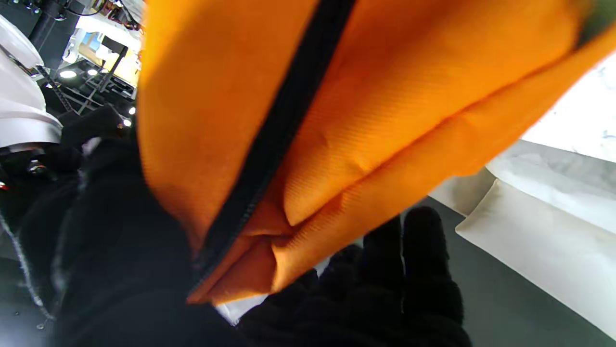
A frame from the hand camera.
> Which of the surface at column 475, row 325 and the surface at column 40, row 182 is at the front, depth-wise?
surface at column 40, row 182
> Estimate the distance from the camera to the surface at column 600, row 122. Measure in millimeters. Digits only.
261
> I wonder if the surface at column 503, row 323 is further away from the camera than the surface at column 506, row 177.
nope
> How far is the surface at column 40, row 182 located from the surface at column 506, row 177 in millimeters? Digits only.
707
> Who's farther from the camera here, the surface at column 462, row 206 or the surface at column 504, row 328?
surface at column 462, row 206
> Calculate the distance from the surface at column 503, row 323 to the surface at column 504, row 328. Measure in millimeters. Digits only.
8
